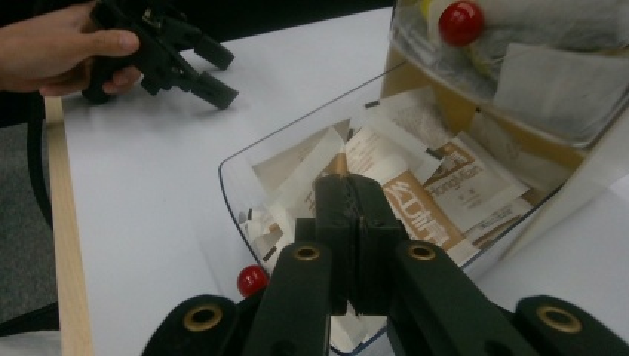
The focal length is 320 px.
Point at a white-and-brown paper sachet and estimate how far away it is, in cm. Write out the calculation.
Pixel: (472, 187)
Edge pixels: (442, 148), (496, 212)
Size in pixels = sqrt((496 - 442)^2 + (212 - 148)^2) = 84 px
Real size ≈ 4.5 cm
Depth = focal length * real size / size in pixels = 320 * 4.5 / 84 = 17.1 cm
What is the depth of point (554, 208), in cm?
15.5
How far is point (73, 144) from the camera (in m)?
0.27
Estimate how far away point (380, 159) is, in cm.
17.4
